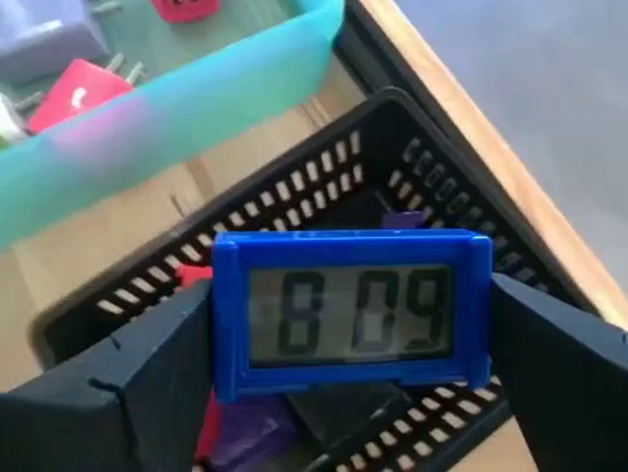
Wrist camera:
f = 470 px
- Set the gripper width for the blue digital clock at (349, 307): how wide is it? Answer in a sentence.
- The physical width of the blue digital clock at (349, 307) comes out to 3.1 cm.
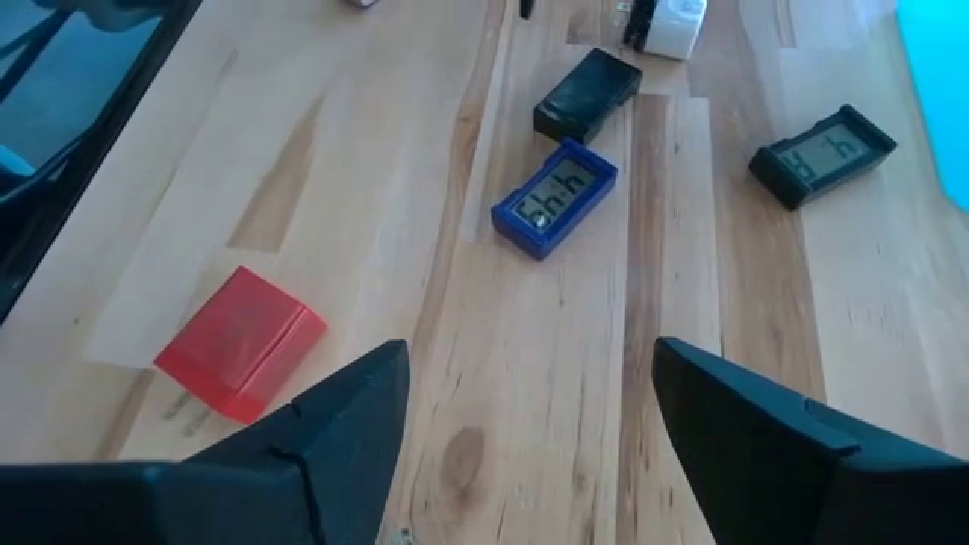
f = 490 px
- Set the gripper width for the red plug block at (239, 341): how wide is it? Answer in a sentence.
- The physical width of the red plug block at (239, 341) comes out to 4.9 cm.
